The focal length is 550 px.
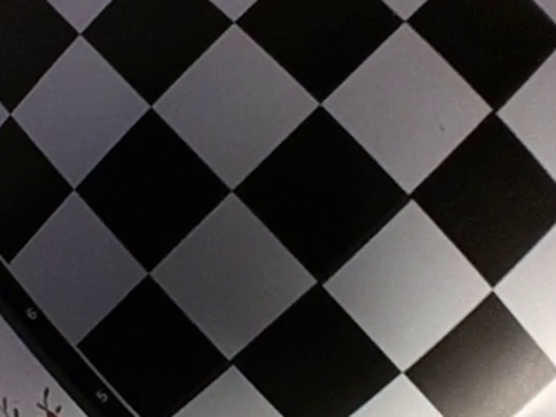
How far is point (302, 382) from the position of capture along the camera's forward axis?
0.456 ft

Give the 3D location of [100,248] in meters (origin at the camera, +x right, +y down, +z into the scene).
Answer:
(-0.048, 0.011, 0.144)

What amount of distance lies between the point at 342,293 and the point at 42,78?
10.3 centimetres

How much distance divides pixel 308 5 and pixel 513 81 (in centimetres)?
5.7

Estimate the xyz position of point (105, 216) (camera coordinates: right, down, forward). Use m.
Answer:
(-0.047, 0.002, 0.144)

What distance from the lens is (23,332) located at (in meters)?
0.147

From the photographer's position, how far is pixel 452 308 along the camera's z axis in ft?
0.442

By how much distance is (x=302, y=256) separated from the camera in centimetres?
13.8

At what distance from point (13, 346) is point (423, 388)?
0.425 ft

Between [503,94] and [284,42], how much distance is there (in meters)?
0.058

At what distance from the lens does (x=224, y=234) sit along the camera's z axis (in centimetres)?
14.0

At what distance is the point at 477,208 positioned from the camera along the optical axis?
0.134 metres

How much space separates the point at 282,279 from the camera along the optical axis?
139 mm

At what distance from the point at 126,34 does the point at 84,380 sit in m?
0.099

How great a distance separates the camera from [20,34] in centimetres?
14.6

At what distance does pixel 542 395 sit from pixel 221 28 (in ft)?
0.428

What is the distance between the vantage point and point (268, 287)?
0.458ft

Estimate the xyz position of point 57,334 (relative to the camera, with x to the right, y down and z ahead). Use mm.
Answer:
(-63, 36, 146)
